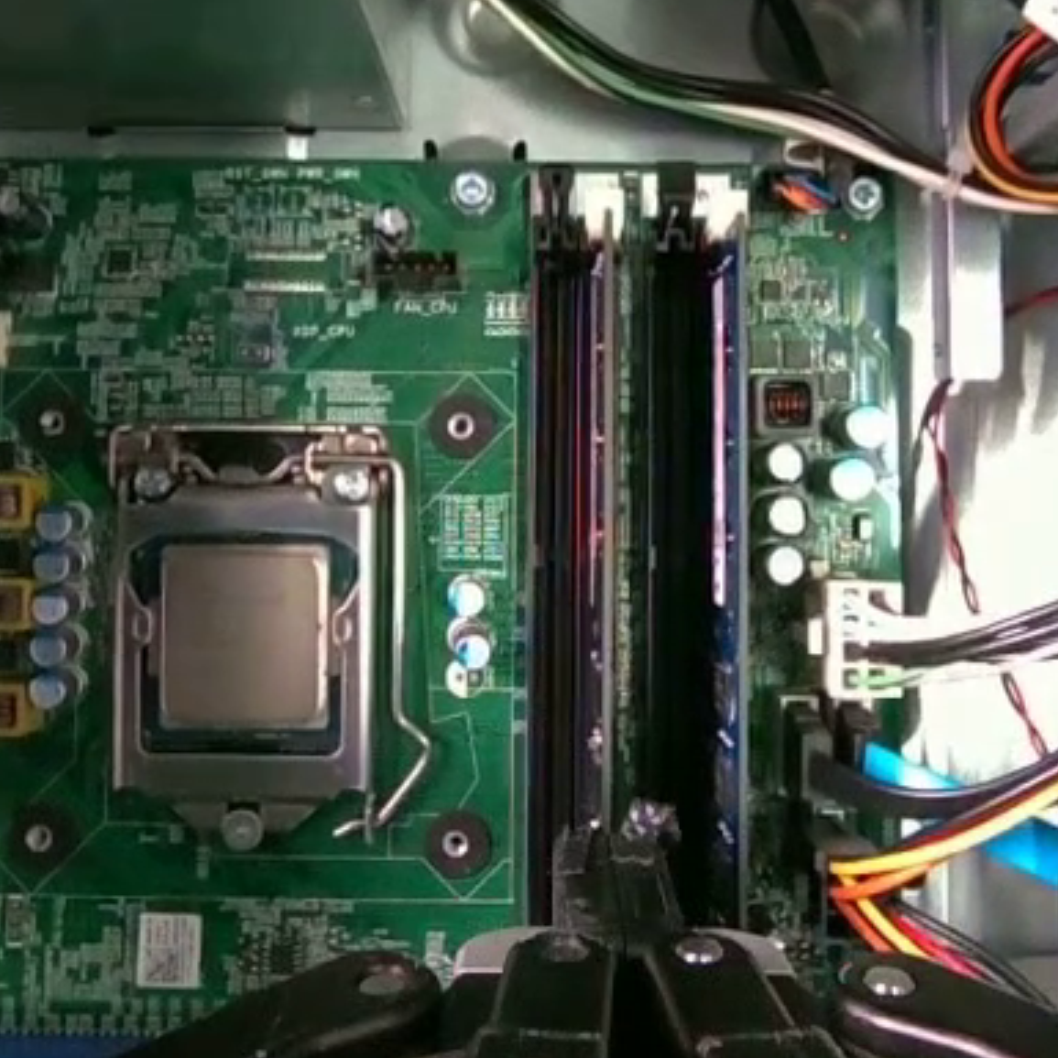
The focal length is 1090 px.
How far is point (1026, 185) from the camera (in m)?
0.183
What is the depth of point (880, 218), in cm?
20.3
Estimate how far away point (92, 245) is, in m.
0.202
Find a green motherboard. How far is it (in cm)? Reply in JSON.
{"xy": [358, 325], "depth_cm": 20.2}
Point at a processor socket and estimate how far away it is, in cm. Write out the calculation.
Pixel: (248, 641)
Edges: (241, 545), (241, 732)
Span in pixels = 732 − 545 = 187 px
Physical span ≈ 3.3 cm
Distance from the camera = focal length × physical span ÷ span in pixels = 1090 × 3.3 ÷ 187 = 19.2 cm
